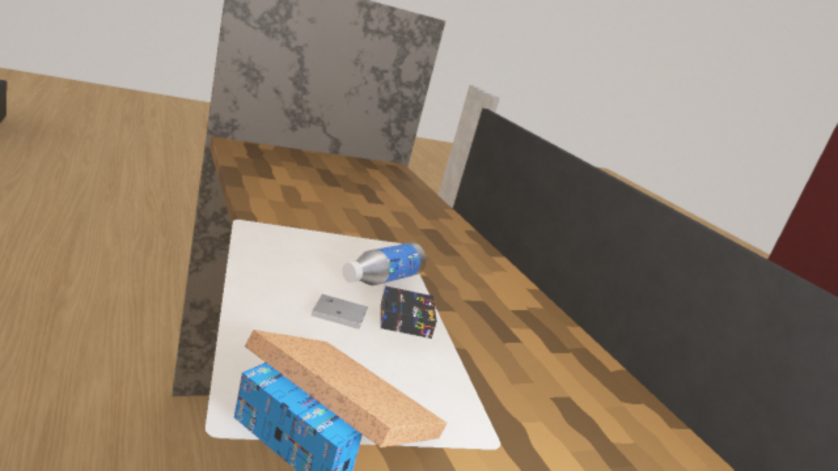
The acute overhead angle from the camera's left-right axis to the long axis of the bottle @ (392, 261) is 48°.
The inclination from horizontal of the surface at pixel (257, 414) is 90°.
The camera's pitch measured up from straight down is 69°.
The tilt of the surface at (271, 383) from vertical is 89°.
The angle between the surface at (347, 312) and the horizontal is 1°.
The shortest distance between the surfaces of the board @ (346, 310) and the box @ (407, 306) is 2.0 centimetres.
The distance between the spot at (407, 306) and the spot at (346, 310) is 8.4 centimetres.
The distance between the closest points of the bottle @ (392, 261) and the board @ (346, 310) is 4.3 centimetres.
